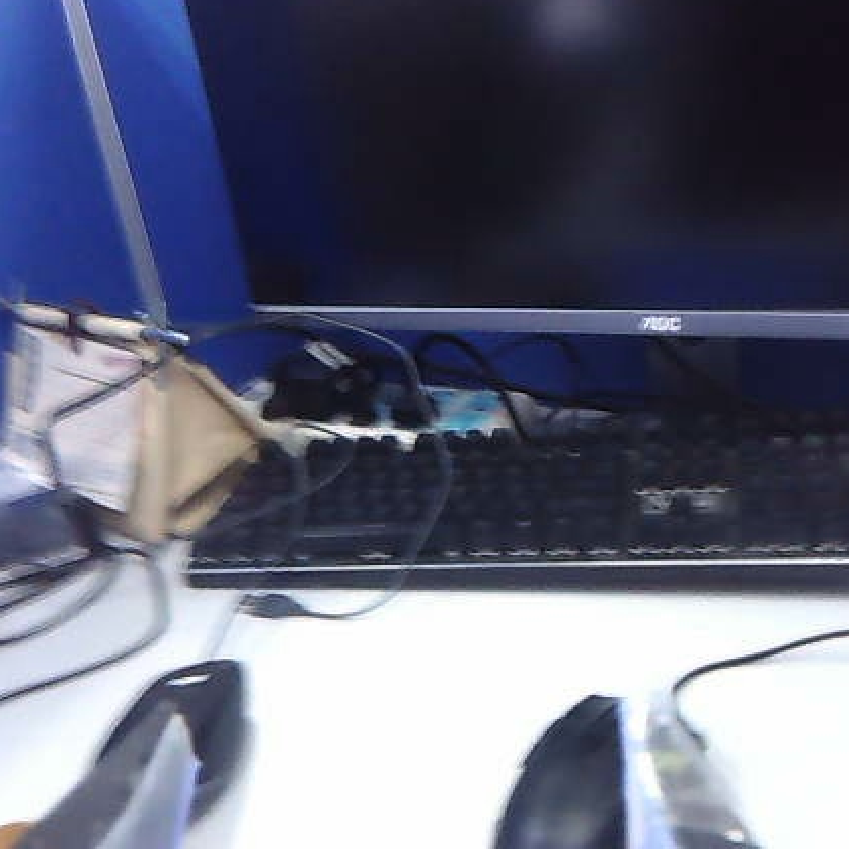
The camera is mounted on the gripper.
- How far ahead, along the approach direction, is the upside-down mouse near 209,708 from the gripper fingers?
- 22.5 centimetres
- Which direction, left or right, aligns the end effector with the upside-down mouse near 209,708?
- Left
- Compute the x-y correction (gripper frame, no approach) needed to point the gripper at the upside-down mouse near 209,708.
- Left 13.1 centimetres; down 29.1 centimetres
